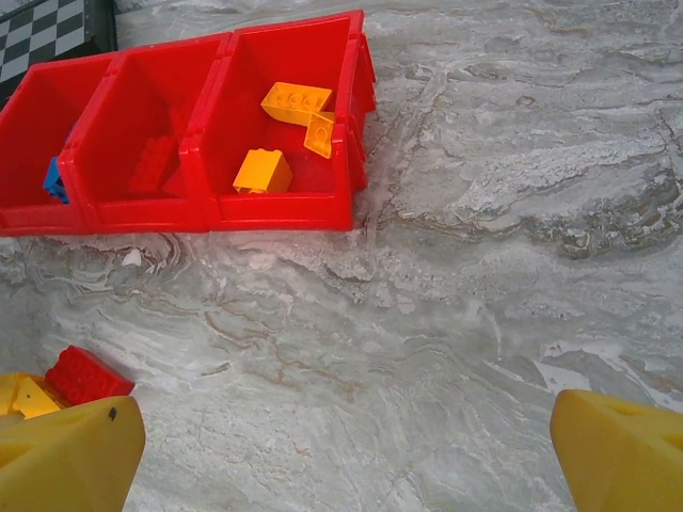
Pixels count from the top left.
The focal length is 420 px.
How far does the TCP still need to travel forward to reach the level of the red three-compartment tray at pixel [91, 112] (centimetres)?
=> ~31.7 cm
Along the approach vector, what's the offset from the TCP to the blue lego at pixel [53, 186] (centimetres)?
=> ~32.6 cm
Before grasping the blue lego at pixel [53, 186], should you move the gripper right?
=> no
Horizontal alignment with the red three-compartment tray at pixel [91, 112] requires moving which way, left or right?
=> left
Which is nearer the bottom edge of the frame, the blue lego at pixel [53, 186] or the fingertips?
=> the fingertips
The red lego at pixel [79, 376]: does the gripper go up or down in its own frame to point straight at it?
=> down
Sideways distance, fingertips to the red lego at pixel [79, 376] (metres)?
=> left 0.201 m
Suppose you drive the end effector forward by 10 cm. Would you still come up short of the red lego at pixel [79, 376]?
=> yes
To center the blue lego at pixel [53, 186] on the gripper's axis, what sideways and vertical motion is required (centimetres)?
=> left 28.2 cm; down 3.8 cm
